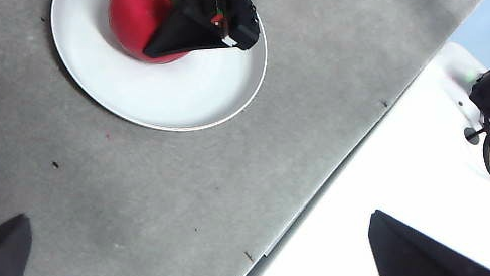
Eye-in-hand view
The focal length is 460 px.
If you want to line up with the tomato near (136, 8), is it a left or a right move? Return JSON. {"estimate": "left"}
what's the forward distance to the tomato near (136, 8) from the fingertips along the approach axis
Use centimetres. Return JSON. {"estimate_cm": 23.5}
